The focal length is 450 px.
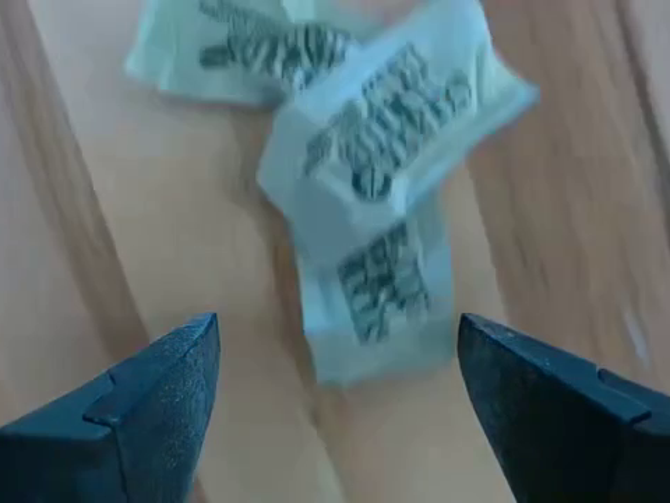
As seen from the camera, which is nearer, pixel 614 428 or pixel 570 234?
pixel 614 428

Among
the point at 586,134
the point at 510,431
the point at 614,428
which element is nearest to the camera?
the point at 614,428

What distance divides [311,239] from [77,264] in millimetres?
61

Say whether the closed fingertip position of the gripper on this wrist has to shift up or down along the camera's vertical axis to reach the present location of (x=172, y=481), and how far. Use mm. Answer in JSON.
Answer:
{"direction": "down", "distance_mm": 20}

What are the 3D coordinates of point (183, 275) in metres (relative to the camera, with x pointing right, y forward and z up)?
(-0.038, 0.112, -0.006)

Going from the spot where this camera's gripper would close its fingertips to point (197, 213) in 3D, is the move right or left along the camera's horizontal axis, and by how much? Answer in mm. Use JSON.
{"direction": "left", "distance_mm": 36}

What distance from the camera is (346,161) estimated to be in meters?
0.098

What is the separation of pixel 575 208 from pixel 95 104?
116 millimetres

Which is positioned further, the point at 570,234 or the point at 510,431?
the point at 570,234

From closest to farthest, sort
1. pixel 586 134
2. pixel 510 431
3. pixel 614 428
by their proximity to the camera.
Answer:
pixel 614 428, pixel 510 431, pixel 586 134

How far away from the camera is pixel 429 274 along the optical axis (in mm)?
107

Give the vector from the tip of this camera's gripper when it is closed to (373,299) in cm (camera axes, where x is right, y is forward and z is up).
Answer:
(0.7, -0.2, 0.8)

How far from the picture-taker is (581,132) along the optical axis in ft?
0.354

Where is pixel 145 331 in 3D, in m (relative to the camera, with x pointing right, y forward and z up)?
(-0.049, 0.115, -0.021)

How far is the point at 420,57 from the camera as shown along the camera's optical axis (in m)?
0.100

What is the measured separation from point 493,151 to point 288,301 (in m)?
0.060

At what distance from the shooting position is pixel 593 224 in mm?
111

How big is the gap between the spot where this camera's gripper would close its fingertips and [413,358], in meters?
0.018

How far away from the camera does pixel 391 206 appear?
0.100 m

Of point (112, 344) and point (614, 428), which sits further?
point (112, 344)

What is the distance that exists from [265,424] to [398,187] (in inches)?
2.76

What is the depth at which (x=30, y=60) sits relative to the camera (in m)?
0.103

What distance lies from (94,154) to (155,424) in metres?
0.070

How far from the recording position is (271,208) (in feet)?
0.359

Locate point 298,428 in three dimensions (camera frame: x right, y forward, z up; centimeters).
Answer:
(-1.0, 11.9, -4.6)

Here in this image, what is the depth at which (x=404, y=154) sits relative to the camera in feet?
0.327

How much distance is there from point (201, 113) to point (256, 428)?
81 mm
